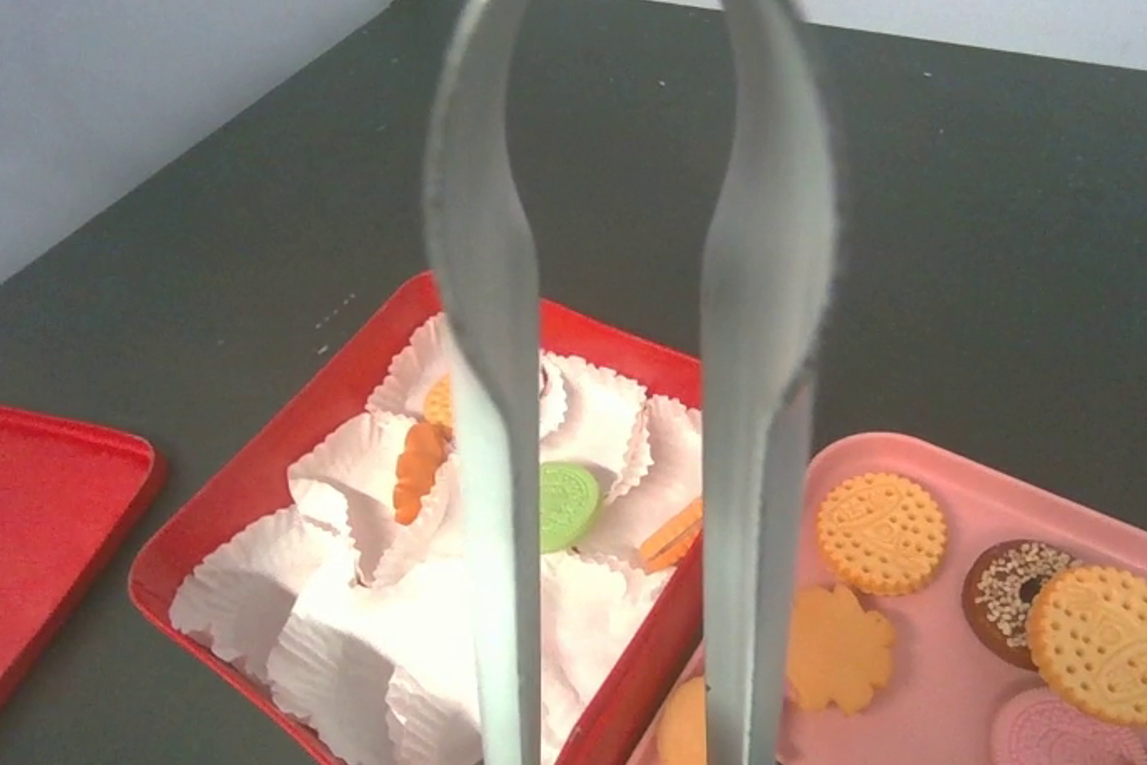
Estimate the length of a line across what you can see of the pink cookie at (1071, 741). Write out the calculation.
True size ≈ 4.3 cm
Edges: (992, 741), (1139, 741)
Size in the image = 1139 - 992 = 147 px
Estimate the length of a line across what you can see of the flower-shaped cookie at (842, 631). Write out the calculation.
True size ≈ 4.0 cm
Edges: (836, 704), (846, 586)
Size in the image = √((846 - 836)² + (704 - 586)²) = 118 px
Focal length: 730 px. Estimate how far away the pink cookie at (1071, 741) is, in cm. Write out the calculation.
Depth = focal length · true size / size in the image = 730 · 4.3 / 147 = 21.4 cm
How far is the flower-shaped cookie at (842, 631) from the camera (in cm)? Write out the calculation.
Depth = focal length · true size / size in the image = 730 · 4.0 / 118 = 24.7 cm
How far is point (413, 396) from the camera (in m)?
0.344
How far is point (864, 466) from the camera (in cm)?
29.4
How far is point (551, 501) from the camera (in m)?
0.282
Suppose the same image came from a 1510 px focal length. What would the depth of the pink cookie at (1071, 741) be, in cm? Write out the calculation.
Depth = focal length · true size / size in the image = 1510 · 4.3 / 147 = 44.2 cm
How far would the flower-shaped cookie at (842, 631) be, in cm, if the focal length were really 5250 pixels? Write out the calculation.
Depth = focal length · true size / size in the image = 5250 · 4.0 / 118 = 178.0 cm
